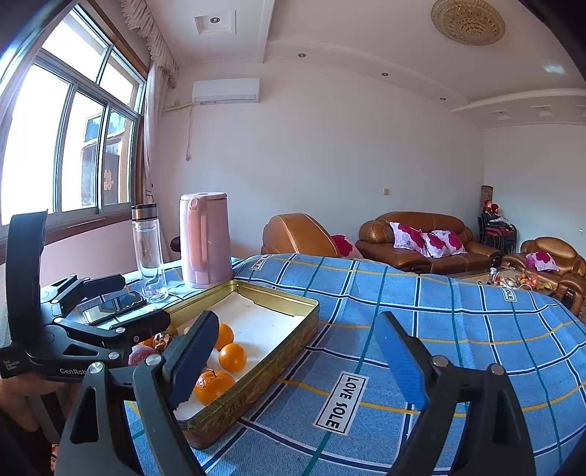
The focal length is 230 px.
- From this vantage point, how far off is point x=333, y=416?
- About 0.6 feet
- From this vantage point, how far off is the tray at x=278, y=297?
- About 1.3 feet
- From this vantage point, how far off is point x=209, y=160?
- About 7.5 feet
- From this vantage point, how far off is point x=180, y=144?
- About 7.1 feet
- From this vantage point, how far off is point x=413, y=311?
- About 1.2 feet
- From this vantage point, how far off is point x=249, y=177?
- About 8.0 feet
